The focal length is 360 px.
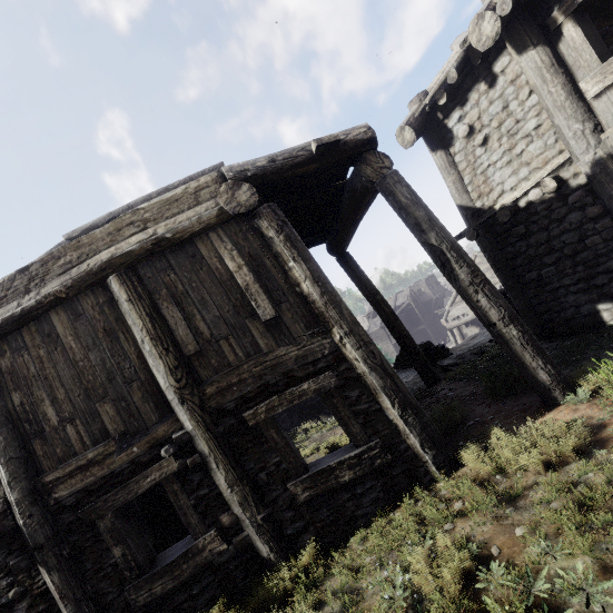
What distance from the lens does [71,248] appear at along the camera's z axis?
534 centimetres

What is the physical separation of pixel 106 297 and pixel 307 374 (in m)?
3.19

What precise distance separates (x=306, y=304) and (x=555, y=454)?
11.4ft

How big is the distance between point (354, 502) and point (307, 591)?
117cm

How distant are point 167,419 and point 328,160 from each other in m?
4.60

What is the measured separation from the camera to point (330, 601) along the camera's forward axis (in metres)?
3.54

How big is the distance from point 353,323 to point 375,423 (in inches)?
56.8

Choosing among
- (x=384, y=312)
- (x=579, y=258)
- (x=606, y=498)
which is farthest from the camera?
(x=384, y=312)

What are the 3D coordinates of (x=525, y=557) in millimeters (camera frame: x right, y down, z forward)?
(1857, 2137, 3001)

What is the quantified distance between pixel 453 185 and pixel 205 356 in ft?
23.5

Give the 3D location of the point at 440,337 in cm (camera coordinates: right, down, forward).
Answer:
(1930, 456, 5201)

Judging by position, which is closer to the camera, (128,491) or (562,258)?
(128,491)

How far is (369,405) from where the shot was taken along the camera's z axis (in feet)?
16.5

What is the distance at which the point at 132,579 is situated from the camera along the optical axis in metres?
4.47

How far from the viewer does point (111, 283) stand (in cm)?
516

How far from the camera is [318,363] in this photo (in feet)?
16.7

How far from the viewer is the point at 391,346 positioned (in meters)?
51.4

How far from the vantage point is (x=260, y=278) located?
5.31 meters

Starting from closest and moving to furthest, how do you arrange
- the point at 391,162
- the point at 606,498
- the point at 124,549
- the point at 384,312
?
the point at 606,498
the point at 124,549
the point at 391,162
the point at 384,312

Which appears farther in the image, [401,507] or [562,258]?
[562,258]

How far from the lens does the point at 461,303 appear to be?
30770 mm

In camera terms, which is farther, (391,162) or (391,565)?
(391,162)

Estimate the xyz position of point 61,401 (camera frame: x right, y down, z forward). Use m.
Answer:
(-3.47, 1.34, 4.92)
